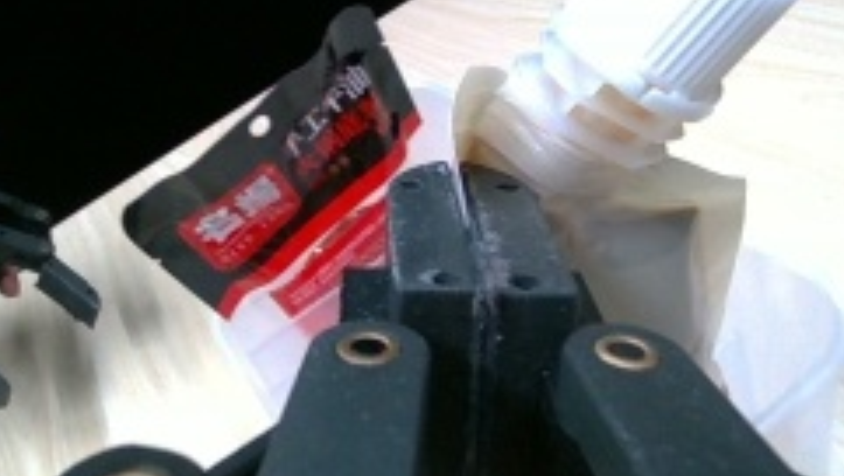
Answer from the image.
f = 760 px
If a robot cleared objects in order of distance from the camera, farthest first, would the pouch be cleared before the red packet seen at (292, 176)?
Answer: no
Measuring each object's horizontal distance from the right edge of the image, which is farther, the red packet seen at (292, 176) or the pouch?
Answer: the red packet
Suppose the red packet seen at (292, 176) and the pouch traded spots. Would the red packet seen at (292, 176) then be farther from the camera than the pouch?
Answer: no
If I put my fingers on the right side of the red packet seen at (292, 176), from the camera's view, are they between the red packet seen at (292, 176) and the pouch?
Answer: yes
